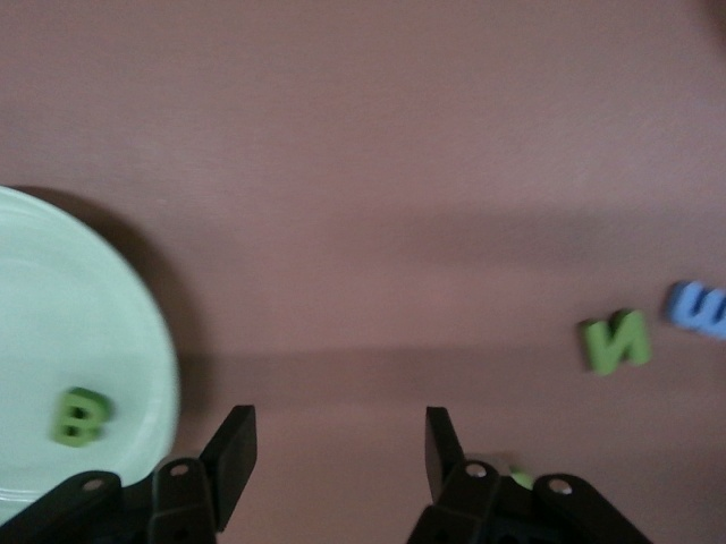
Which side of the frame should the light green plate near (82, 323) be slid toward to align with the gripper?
Right
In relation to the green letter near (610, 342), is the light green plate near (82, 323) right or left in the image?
Left
